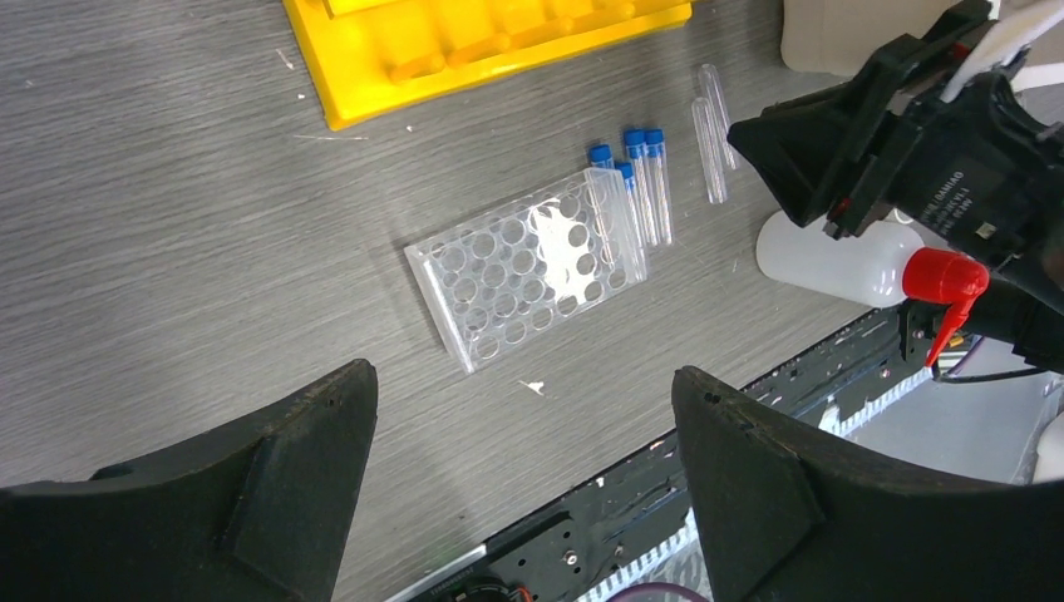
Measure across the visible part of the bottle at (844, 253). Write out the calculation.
Actual size ≈ 14.6 cm
Edge pixels: (774, 214), (965, 320)
Size in pixels = √((965 − 774)² + (320 − 214)²) = 218 px
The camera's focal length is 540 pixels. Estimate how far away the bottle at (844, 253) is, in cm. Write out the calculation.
Depth = focal length × actual size ÷ size in pixels = 540 × 14.6 ÷ 218 = 36.2 cm
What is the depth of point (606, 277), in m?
0.348
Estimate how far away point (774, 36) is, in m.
0.392
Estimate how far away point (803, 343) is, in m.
0.504
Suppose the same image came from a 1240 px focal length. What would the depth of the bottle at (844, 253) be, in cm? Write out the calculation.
Depth = focal length × actual size ÷ size in pixels = 1240 × 14.6 ÷ 218 = 83.0 cm
